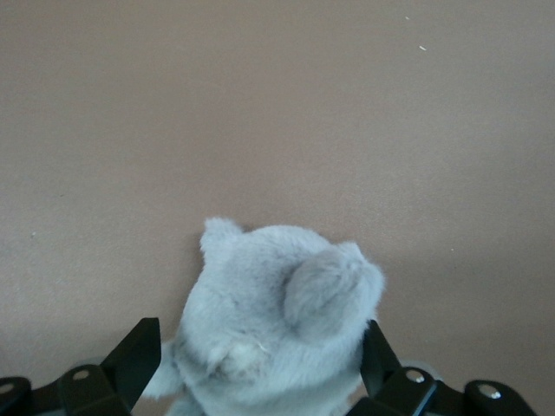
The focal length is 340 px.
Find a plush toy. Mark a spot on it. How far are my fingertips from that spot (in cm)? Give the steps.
Where the fingertips would meet: pixel (259, 338), depth ≈ 16.4 cm
Plush toy: pixel (282, 302), depth ≈ 13.3 cm
Ahead = object depth - fingertip depth = 13.3 - 16.4 = -3.1 cm
Right of the fingertips ≈ 1.1 cm
Down from the fingertips ≈ -2.6 cm
Distance = √(ahead² + right² + down²) = √((-3.1)² + 1.1² + (-2.6)²) = 4.2 cm
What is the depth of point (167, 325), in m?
0.18
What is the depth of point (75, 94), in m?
0.20
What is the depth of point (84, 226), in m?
0.19
